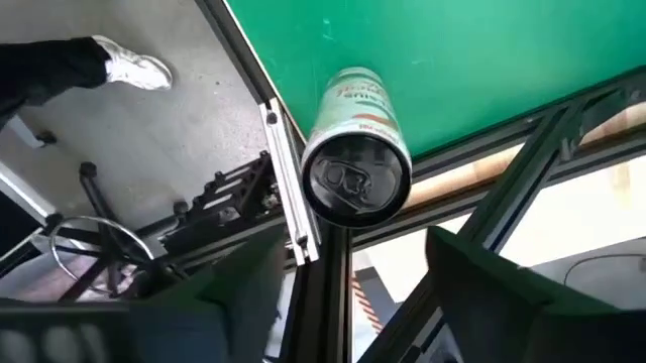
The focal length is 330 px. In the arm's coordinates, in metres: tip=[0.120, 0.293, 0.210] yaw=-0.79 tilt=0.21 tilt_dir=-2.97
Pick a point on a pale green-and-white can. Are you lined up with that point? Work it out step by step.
Pale green-and-white can: pixel (355, 171)
Where the gripper would land: (362, 179)
Offset right in the picture ≈ -0.003 m
Offset up in the picture ≈ 0.003 m
Picture right, in the arm's axes = (cos(yaw), sin(yaw)) = (cos(-0.79), sin(-0.79)) = (0.704, -0.710)
Picture up, in the arm's axes = (-sin(yaw), cos(yaw)) = (0.710, 0.704)
Move = offset right * picture right + offset up * picture up = -0.003 * (0.704, -0.710) + 0.003 * (0.710, 0.704) = (0.000, 0.004) m
New position = tip + move = (0.120, 0.293) + (0.000, 0.004) = (0.120, 0.297) m
Length of the move = sqrt(0.000^2 + 0.004^2) = 0.004 m
Lined up (within 0.02 m)? 0.004 < 0.02, so yes
